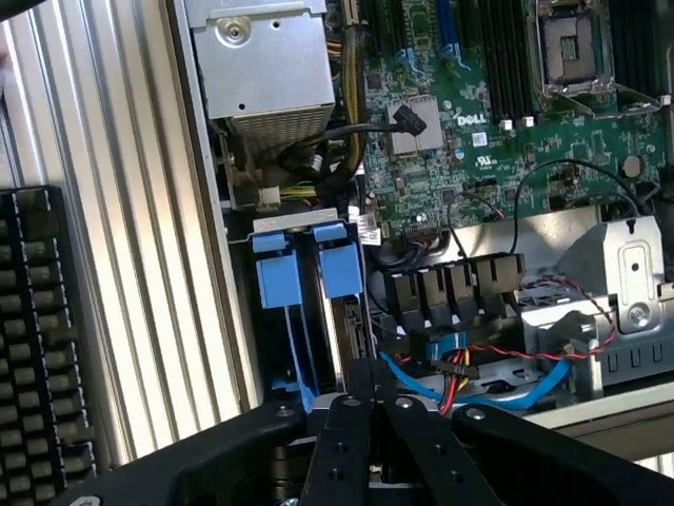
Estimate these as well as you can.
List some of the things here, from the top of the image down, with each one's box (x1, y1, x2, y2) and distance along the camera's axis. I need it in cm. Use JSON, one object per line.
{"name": "green motherboard", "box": [364, 0, 667, 237], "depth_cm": 36.9}
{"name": "black RAM slot", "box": [478, 0, 533, 123], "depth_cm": 36.3}
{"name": "black RAM slot", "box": [610, 0, 658, 96], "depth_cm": 37.9}
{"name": "black RAM slot", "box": [390, 0, 409, 54], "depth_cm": 34.7}
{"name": "black RAM slot", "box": [457, 0, 481, 48], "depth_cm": 35.7}
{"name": "CPU socket", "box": [534, 0, 661, 118], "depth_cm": 37.6}
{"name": "silver heatsink", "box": [388, 95, 444, 155], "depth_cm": 35.1}
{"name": "black cable connector", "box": [393, 104, 427, 136], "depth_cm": 29.5}
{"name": "blue plastic drive bracket", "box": [313, 222, 363, 298], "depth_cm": 22.4}
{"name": "blue plastic drive bracket", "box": [253, 233, 302, 309], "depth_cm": 22.1}
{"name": "blue cable", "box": [379, 351, 570, 411], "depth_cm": 25.6}
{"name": "black cable connector", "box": [434, 362, 480, 380], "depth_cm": 19.9}

